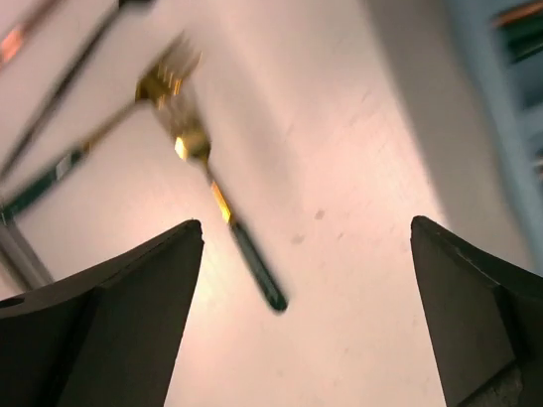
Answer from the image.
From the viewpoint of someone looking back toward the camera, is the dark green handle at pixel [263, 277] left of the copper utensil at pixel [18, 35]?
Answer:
Yes.
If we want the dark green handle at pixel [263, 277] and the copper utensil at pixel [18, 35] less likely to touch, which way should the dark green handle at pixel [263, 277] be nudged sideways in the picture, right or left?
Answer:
Right.
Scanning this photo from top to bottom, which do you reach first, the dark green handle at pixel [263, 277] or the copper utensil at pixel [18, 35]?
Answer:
The copper utensil.
